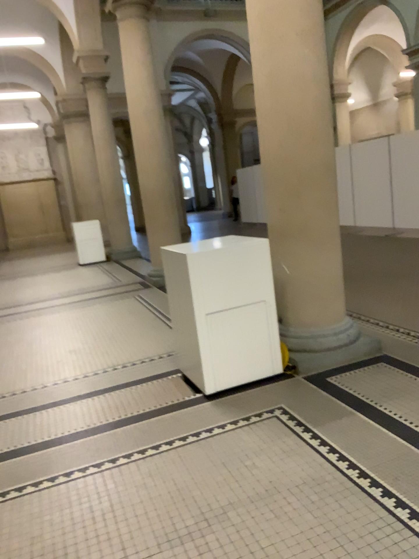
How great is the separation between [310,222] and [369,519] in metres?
1.99

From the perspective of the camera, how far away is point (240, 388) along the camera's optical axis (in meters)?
3.24

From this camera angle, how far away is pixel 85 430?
292 centimetres

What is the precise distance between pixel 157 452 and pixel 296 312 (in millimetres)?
1495

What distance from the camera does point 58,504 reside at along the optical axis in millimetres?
2234

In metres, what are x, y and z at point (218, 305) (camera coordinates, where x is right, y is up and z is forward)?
(0.05, -0.18, 3.12)

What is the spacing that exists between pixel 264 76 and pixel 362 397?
2201 millimetres

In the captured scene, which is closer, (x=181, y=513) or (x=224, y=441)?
(x=181, y=513)

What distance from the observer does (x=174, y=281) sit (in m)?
3.22

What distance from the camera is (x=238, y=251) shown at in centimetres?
314

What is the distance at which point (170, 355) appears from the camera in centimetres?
405

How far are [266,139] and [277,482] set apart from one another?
222 centimetres

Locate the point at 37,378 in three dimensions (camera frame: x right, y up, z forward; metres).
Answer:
(-1.45, -0.84, 3.94)

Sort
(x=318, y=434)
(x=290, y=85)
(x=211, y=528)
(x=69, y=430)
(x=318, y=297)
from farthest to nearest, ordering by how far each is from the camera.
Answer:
(x=318, y=297)
(x=290, y=85)
(x=69, y=430)
(x=318, y=434)
(x=211, y=528)

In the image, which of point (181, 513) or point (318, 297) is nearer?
point (181, 513)

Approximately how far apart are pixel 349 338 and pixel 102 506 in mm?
2125

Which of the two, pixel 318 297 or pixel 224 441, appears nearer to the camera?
pixel 224 441

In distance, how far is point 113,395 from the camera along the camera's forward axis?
3.39 meters

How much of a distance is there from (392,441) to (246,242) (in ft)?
4.92

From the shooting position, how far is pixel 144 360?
4.04 meters

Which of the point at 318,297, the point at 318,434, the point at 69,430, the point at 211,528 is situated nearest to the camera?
the point at 211,528

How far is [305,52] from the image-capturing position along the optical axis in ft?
10.2

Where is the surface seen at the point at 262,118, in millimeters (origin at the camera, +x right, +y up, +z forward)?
(359, 1113, 3273)
